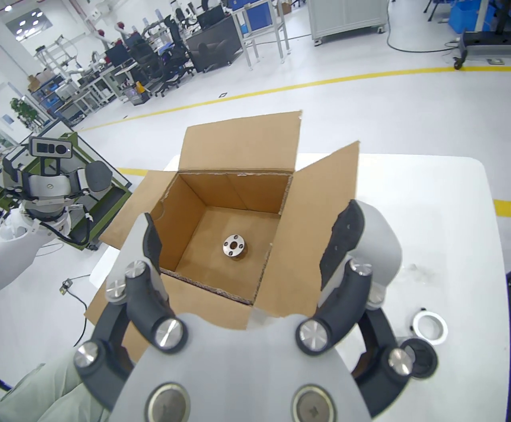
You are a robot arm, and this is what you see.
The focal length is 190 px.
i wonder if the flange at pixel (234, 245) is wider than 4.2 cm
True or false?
true
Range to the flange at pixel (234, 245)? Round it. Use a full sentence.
The camera sees the flange at pixel (234, 245) at a depth of 47 cm.
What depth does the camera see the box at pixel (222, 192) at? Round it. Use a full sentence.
Relative to the camera, the box at pixel (222, 192) sits at a depth of 50 cm.
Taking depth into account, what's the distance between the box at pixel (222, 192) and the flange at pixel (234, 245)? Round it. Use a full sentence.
Measured point to point, the box at pixel (222, 192) and the flange at pixel (234, 245) are 14 cm apart.
